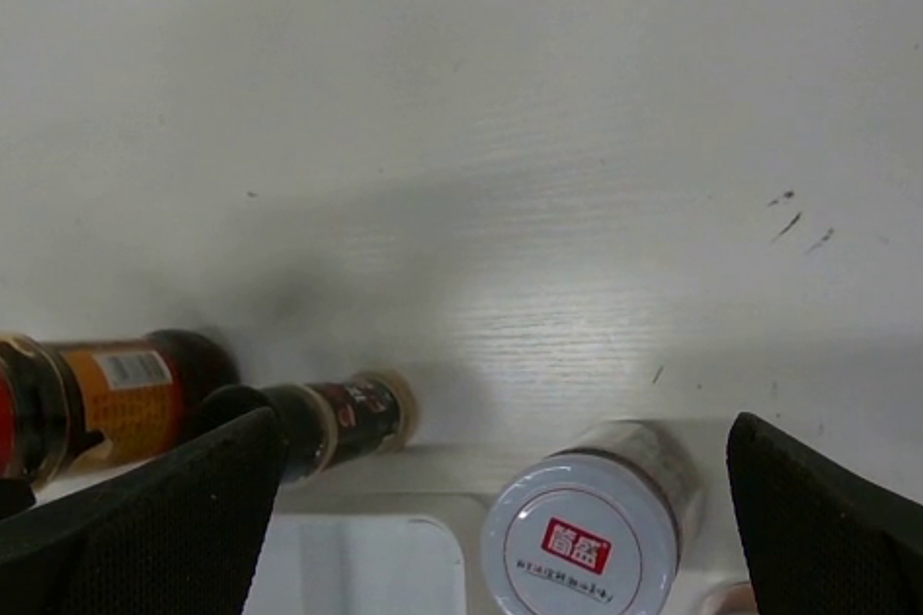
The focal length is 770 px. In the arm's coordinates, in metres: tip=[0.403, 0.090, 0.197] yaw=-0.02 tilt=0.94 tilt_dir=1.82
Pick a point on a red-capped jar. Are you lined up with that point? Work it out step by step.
Red-capped jar: at (14, 405)
Where the gripper would land if it went straight down: (667, 385)
Offset right in the image ≈ -0.210 m
Offset up in the image ≈ -0.006 m
Image right, in the arm's axes = (cos(yaw), sin(yaw)) = (cos(-0.02), sin(-0.02)) = (1.000, -0.020)
Image up, in the arm's axes = (-sin(yaw), cos(yaw)) = (0.020, 1.000)
Move = offset right · image right + offset up · image up = -0.210 · (1.000, -0.020) + (-0.006) · (0.020, 1.000) = (-0.210, -0.002) m
Goal = tip + move = (0.403, 0.090) + (-0.210, -0.002) = (0.193, 0.088) m
Length of the move = √((-0.210)² + (-0.002)²) = 0.210 m
Lined up (within 0.02 m)? 0.210 ≥ 0.02, so no
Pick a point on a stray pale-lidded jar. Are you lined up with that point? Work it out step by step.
Stray pale-lidded jar: at (586, 535)
Where the gripper would land if it went straight down: (667, 385)
Offset right in the image ≈ -0.007 m
Offset up in the image ≈ -0.042 m
Image right, in the arm's axes = (cos(yaw), sin(yaw)) = (cos(-0.02), sin(-0.02)) = (1.000, -0.020)
Image up, in the arm's axes = (-sin(yaw), cos(yaw)) = (0.020, 1.000)
Move = offset right · image right + offset up · image up = -0.007 · (1.000, -0.020) + (-0.042) · (0.020, 1.000) = (-0.008, -0.042) m
Goal = tip + move = (0.403, 0.090) + (-0.008, -0.042) = (0.395, 0.048) m
Length of the move = √((-0.008)² + (-0.042)²) = 0.043 m
Lined up (within 0.02 m)? 0.043 ≥ 0.02, so no
